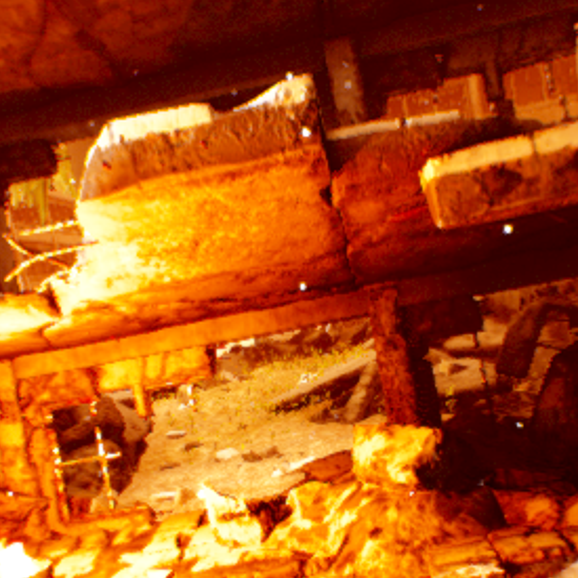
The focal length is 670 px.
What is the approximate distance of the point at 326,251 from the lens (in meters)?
6.00

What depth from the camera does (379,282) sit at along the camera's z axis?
8.14m

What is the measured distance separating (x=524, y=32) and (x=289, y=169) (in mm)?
6014

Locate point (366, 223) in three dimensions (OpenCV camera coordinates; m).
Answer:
(0.60, -0.45, 5.36)

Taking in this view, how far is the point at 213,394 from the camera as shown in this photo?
17.8 meters

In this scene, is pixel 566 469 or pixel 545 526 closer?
pixel 545 526

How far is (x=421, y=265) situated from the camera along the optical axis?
742cm

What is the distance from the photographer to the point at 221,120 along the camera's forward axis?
3765 millimetres

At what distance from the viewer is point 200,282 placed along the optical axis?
6.41 metres

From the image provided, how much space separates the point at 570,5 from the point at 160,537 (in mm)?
7728

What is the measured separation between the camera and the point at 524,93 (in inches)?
1657

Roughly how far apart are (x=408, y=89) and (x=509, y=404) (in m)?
4.38

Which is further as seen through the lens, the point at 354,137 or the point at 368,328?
the point at 368,328

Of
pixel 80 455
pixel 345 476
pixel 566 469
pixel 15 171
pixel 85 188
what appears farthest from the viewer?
pixel 80 455

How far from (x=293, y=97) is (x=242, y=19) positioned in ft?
16.0

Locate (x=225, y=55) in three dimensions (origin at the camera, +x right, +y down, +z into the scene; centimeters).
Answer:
(-75, -269, 888)

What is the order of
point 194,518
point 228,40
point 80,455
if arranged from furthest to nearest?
point 80,455 > point 228,40 > point 194,518

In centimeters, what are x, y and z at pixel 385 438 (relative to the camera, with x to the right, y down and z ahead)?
(88, 138, 592)

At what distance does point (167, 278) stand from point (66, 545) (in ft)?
13.1

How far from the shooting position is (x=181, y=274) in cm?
610

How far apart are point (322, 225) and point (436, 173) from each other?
1.51 meters

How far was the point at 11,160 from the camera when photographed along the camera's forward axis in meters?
9.37

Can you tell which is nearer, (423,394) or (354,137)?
(354,137)
